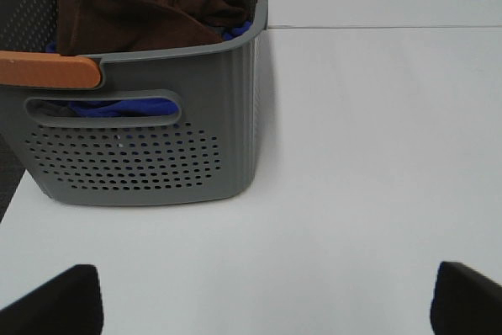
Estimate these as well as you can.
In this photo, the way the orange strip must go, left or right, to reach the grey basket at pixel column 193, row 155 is right.
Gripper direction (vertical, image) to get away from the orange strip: down.
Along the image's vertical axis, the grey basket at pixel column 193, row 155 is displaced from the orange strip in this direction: down.
